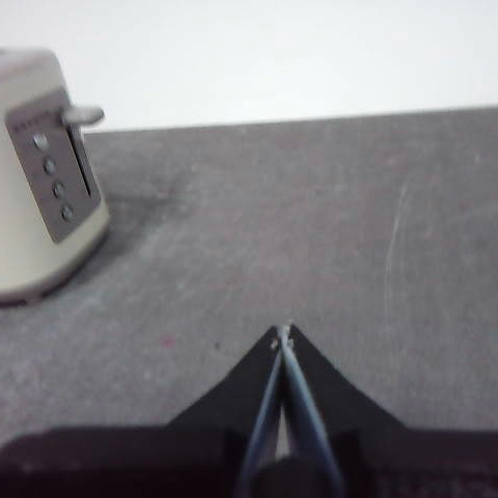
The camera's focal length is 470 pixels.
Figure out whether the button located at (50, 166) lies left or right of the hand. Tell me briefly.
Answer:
To reach the button located at (50, 166), the hand has to go left.
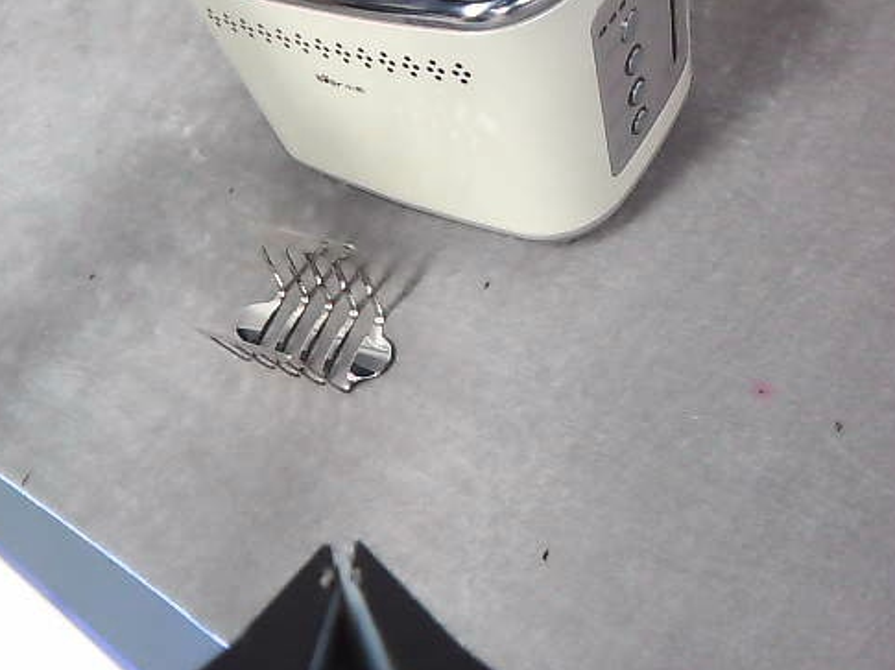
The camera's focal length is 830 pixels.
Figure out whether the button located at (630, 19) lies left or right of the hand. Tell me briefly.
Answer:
To reach the button located at (630, 19), the hand has to go right.
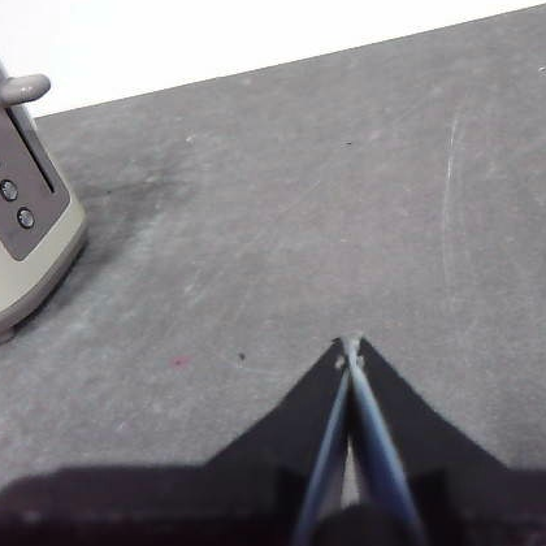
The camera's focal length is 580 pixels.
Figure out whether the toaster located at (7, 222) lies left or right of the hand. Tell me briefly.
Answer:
To reach the toaster located at (7, 222), the hand has to go left.
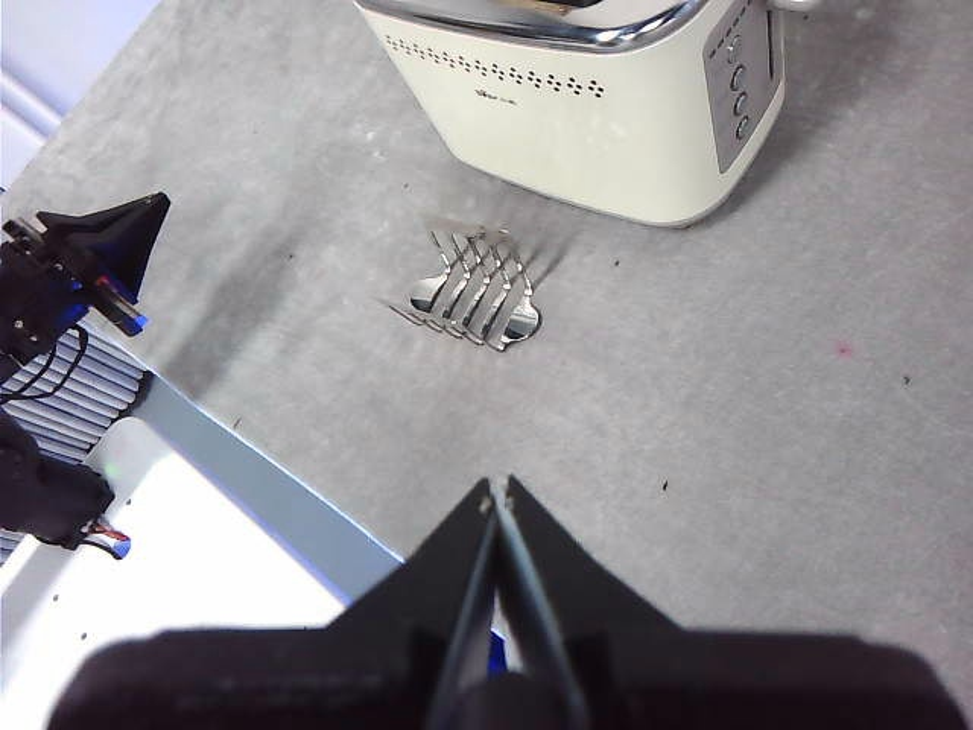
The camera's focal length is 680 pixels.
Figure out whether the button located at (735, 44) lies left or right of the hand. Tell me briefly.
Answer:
To reach the button located at (735, 44), the hand has to go right.
